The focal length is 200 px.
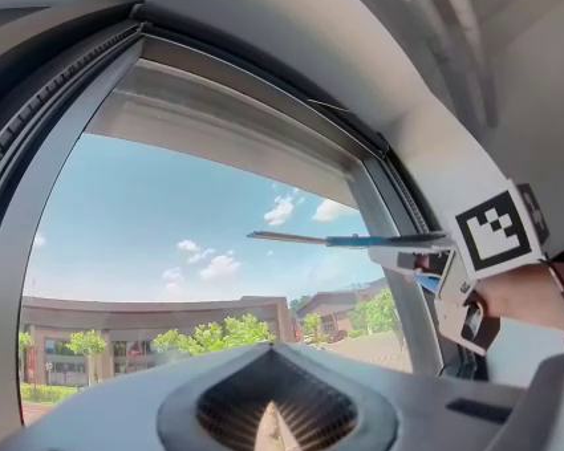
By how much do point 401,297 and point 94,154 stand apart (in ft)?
2.84

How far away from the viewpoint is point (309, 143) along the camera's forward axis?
2.054 feet

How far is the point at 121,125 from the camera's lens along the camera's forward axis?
1.047 ft

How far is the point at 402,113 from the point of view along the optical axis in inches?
26.39

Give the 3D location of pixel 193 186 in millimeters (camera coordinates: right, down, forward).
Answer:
(-178, -81, 379)

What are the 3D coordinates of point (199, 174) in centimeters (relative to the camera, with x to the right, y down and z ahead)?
(-17.2, -11.0, 39.7)

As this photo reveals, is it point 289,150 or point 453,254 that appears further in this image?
point 289,150

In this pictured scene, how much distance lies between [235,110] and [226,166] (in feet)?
0.54

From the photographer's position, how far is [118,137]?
311 mm

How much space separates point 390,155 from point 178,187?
0.73m

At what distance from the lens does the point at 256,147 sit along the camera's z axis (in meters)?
0.52

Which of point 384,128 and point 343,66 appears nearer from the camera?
point 343,66

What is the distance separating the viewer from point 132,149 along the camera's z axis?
0.33 meters

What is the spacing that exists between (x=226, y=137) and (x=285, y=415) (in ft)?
1.72

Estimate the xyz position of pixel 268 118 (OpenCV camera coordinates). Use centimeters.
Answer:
(-3.4, -29.6, 52.2)

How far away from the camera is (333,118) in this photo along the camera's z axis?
1.656 feet

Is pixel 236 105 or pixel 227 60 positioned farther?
pixel 236 105

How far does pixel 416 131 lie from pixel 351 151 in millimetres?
268

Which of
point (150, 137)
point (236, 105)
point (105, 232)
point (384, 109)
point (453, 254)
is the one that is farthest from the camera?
point (384, 109)

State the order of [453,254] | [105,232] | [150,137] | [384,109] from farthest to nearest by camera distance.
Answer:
1. [384,109]
2. [150,137]
3. [105,232]
4. [453,254]

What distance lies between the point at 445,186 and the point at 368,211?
274 mm

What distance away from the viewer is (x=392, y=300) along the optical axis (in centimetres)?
59.7

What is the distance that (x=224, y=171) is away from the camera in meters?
0.44
